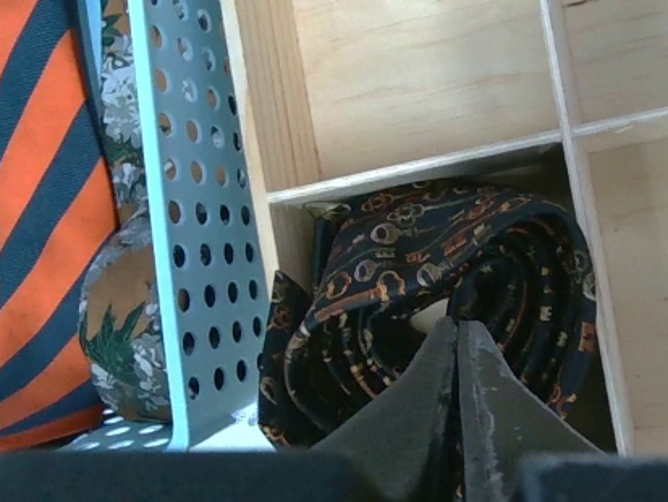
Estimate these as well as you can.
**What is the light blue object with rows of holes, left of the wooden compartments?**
A plastic basket

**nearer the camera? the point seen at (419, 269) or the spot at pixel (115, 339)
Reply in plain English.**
The closer one is the point seen at (419, 269).

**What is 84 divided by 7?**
12

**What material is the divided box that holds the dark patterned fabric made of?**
Wood

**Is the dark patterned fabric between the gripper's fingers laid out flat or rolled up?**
It is loosely rolled up.

